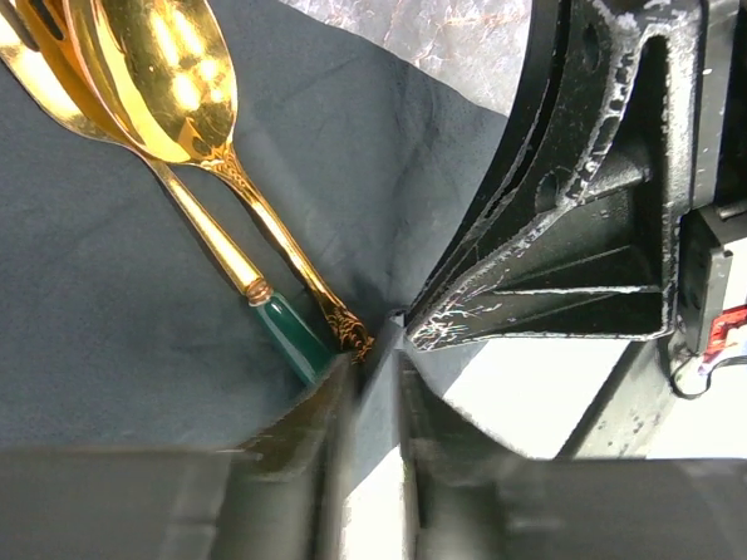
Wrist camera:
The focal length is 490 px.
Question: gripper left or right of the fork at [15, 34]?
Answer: right

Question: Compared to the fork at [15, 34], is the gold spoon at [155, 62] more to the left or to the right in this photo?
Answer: right

